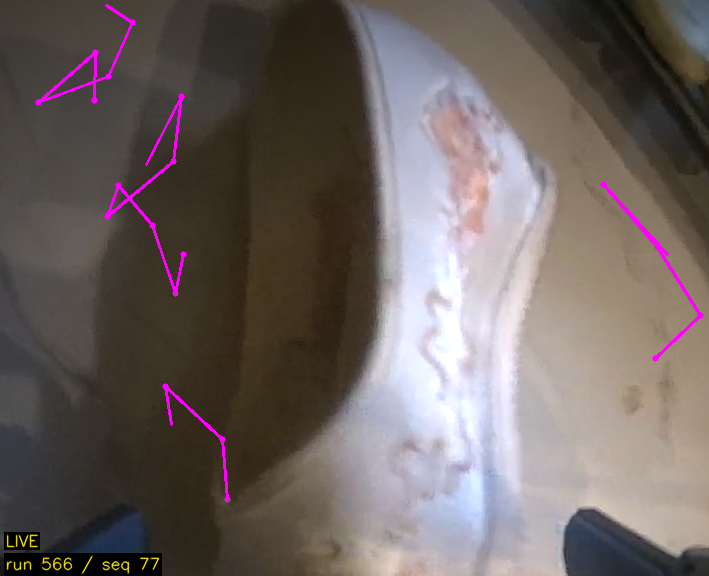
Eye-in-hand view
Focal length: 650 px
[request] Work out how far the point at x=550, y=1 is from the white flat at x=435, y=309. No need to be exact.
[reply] 9 inches
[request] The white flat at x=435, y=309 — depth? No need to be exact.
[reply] 6 inches
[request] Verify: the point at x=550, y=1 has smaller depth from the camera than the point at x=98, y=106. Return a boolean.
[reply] false
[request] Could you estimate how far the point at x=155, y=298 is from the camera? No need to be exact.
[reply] 8 inches
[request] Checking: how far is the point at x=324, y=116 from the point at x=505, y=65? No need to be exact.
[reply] 6 inches
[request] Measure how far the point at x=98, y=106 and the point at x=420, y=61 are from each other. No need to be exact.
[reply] 4 inches
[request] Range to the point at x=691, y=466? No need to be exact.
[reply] 13 inches
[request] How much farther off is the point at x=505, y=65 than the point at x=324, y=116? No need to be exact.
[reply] 4 inches
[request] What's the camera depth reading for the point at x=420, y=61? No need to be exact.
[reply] 7 inches
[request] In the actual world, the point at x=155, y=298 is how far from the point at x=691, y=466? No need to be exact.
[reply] 12 inches
